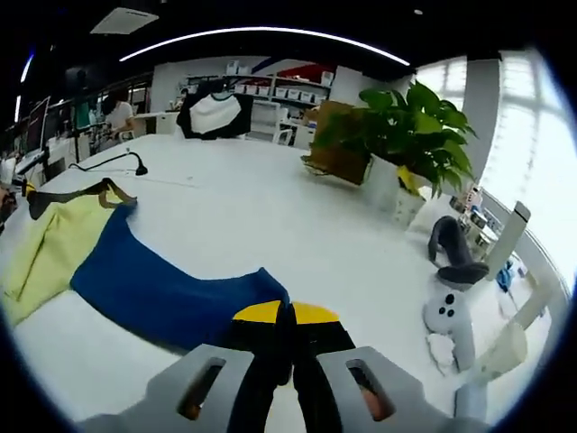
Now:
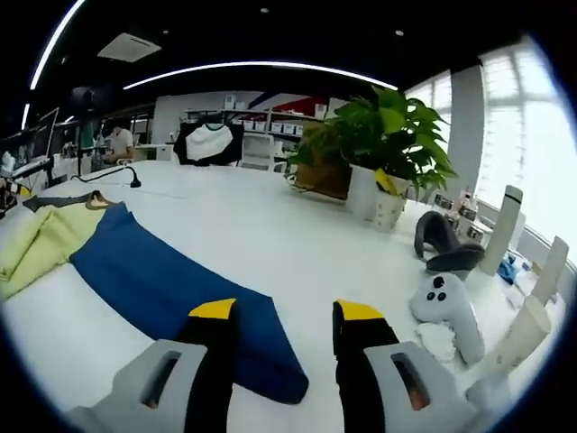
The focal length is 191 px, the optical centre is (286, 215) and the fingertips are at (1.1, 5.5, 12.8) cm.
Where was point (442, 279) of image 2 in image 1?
[453, 296]
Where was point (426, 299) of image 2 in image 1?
[438, 312]
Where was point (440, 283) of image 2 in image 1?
[451, 300]
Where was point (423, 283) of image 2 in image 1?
[435, 293]
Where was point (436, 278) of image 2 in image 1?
[448, 294]
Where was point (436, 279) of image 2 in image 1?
[448, 295]
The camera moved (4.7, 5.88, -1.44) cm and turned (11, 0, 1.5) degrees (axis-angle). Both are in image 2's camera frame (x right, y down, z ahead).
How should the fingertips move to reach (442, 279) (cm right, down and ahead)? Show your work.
Same point in image 1: (453, 296)
Lens distortion: too large to triangulate
Depth ≈ 15.4 cm
Right of the camera ≈ 17.8 cm
Down from the camera ≈ 7.2 cm
Offset = (right, down, depth) − fingertips = (17.8, 7.2, 15.4) − (1.1, 5.5, 12.8) = (16.7, 1.7, 2.6) cm
Between the fingers? no
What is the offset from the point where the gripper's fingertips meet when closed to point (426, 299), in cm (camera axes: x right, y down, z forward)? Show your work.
Same point in image 1: (438, 312)
Lens distortion: too large to triangulate
Depth ≈ 15.4 cm
Right of the camera ≈ 15.7 cm
Down from the camera ≈ 9.3 cm
Offset = (right, down, depth) − fingertips = (15.7, 9.3, 15.4) − (1.1, 5.5, 12.8) = (14.6, 3.8, 2.6) cm
Between the fingers? no
